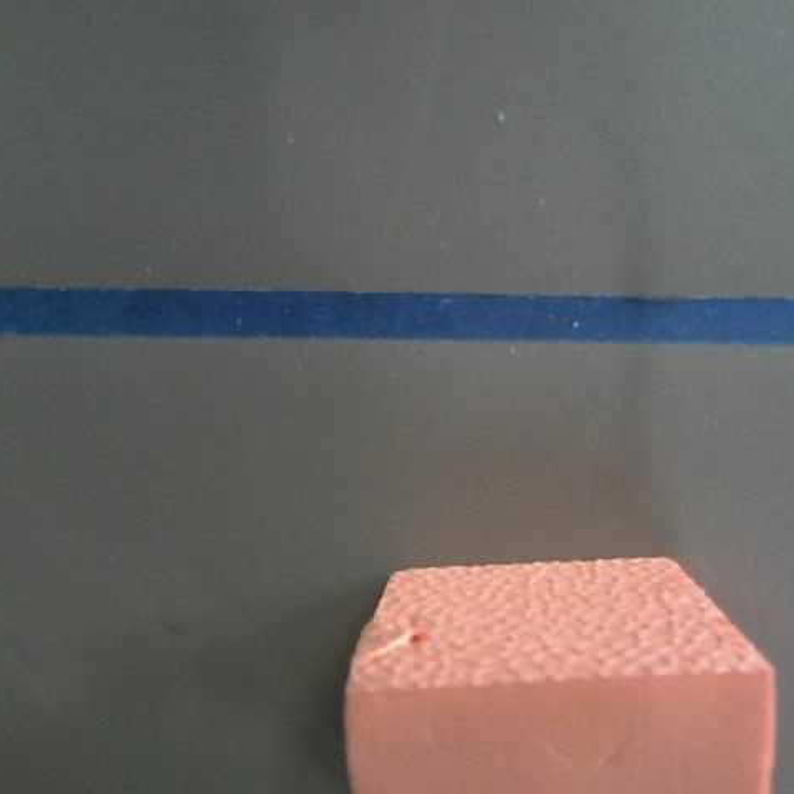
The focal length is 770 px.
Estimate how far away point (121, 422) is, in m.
0.161
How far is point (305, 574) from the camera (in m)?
0.163
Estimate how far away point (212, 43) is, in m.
0.156
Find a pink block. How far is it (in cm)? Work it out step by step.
Position in the image: (597, 677)
Endpoints: (349, 676), (773, 676)
Apparent size = 773 − 349 = 424 px
Actual size ≈ 5.9 cm
Depth = focal length × actual size ÷ apparent size = 770 × 5.9 ÷ 424 = 10.7 cm
